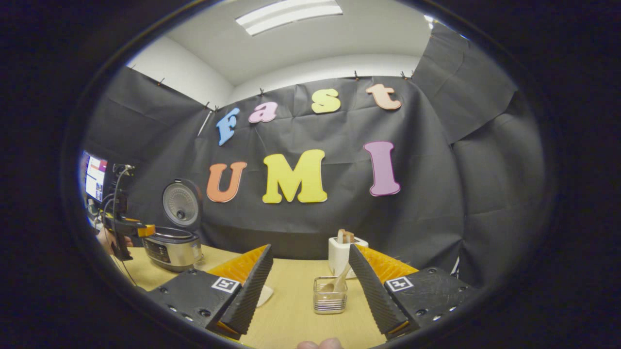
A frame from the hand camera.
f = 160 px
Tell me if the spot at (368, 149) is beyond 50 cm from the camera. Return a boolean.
true
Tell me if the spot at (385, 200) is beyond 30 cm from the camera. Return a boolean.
true
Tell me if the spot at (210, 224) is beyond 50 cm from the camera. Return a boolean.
true
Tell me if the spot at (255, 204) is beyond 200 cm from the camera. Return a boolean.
false
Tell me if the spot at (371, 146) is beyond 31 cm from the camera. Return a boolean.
true
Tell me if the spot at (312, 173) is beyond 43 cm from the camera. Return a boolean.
true
